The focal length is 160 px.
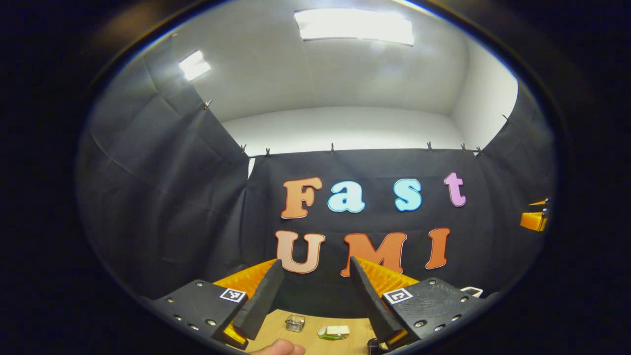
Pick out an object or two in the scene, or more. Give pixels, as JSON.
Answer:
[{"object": "small glass jar", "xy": [295, 323]}]

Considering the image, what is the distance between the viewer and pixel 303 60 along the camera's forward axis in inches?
34.78
